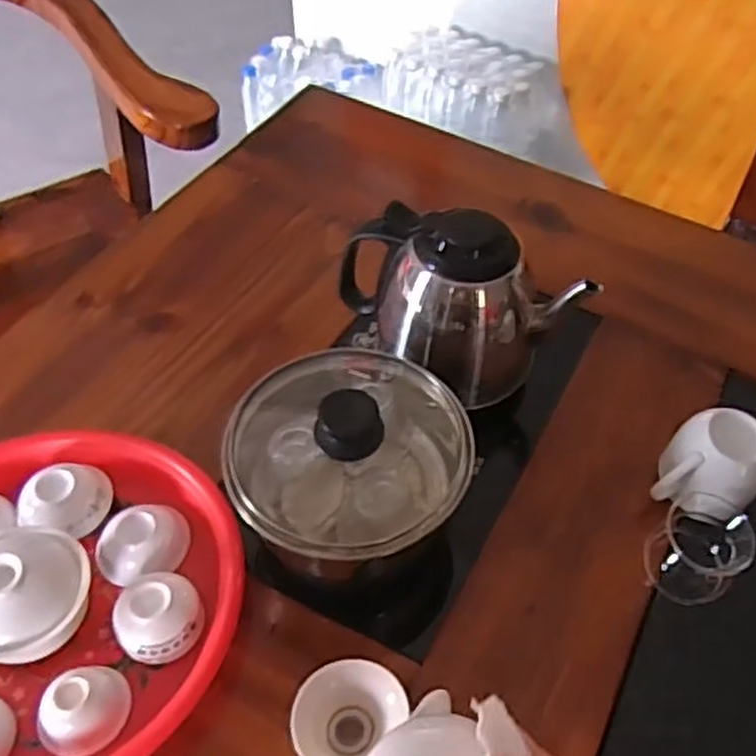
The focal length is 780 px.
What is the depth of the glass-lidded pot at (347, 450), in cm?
53.4
